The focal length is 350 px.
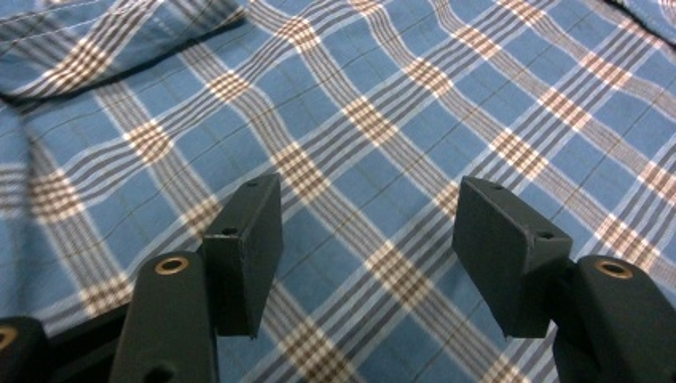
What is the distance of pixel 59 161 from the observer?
13.7 cm

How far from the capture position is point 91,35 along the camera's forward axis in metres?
0.150

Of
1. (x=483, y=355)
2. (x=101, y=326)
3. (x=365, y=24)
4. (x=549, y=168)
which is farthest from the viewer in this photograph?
(x=365, y=24)

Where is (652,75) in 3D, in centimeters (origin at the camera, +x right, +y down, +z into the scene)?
(15.6, -5.8, 17.1)

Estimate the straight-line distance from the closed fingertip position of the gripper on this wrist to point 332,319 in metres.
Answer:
0.040

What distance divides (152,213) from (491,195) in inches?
4.69

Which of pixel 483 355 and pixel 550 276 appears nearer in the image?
pixel 550 276

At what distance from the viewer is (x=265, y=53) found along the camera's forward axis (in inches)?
6.57

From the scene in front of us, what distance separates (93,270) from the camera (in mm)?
122

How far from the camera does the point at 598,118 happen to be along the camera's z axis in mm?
160

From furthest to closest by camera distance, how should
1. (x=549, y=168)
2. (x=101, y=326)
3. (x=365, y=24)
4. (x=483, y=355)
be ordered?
(x=365, y=24) → (x=549, y=168) → (x=483, y=355) → (x=101, y=326)

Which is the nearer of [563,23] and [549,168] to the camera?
[549,168]

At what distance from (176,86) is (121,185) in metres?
0.052

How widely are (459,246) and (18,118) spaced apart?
18.1 centimetres

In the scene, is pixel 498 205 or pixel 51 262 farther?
pixel 51 262

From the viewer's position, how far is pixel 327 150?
0.148 m

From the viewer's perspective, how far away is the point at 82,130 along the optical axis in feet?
0.476

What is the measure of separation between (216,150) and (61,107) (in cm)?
7.3

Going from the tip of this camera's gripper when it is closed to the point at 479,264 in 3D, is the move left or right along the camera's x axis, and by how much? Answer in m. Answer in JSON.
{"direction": "right", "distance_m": 0.027}

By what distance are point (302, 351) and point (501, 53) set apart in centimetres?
16.7

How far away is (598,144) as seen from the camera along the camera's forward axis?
15.4 centimetres

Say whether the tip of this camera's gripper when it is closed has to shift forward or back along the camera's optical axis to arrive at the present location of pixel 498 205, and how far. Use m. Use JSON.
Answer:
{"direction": "back", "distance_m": 0.030}

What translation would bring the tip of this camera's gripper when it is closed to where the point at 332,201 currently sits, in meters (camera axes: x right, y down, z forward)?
(-0.012, -0.003, 0.026)

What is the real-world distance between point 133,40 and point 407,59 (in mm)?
127

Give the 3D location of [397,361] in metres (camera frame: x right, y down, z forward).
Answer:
(0.020, 0.058, 0.118)

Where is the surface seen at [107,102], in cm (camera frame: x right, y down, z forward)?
(-10.2, -3.9, 15.2)

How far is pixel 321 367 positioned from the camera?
11.6cm
